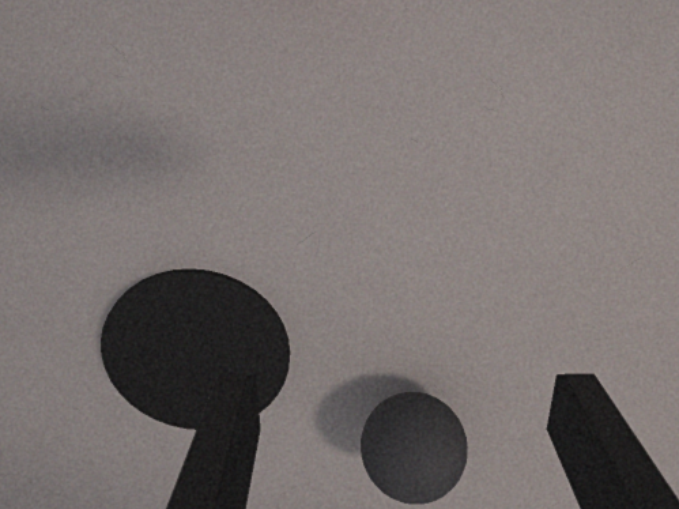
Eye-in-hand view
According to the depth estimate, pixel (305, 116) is 27.2cm from the camera.
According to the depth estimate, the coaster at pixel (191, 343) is 31.7cm from the camera.
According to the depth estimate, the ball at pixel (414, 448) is 29.0cm from the camera.
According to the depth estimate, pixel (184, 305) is 30.7cm from the camera.
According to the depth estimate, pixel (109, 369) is 32.3cm from the camera.
